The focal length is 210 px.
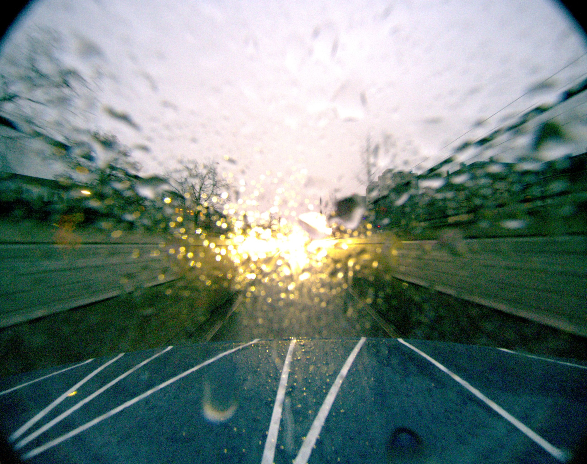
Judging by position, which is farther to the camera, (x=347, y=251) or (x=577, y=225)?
(x=577, y=225)

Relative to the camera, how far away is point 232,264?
342 inches

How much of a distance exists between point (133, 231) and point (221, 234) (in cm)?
1359

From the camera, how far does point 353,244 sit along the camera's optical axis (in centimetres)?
769

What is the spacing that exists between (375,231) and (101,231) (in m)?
14.7

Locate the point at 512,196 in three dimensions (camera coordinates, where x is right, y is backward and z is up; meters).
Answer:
(37.74, -35.70, 6.57)

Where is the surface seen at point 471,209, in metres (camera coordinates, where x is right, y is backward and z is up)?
(33.30, -38.85, 4.73)

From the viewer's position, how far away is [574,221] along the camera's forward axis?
27.7 metres

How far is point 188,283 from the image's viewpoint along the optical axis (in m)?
5.16

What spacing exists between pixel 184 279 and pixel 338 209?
59.4 feet

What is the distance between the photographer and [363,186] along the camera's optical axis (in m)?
10.4

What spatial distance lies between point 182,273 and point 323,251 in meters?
12.9

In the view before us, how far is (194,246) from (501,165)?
63230mm

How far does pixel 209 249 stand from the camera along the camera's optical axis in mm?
6417

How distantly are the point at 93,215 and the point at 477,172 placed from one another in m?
62.4

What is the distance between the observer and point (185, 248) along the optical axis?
16.5 feet

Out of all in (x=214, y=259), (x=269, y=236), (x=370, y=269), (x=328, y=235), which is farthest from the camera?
(x=269, y=236)

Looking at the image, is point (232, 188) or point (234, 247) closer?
point (234, 247)

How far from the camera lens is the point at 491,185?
43789 millimetres

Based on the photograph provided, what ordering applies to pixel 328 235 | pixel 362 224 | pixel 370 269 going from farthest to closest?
pixel 328 235 → pixel 362 224 → pixel 370 269

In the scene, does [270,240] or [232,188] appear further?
[232,188]

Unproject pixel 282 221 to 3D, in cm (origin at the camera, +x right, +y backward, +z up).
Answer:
(-219, -3765, 244)

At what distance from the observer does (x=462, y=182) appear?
131 ft
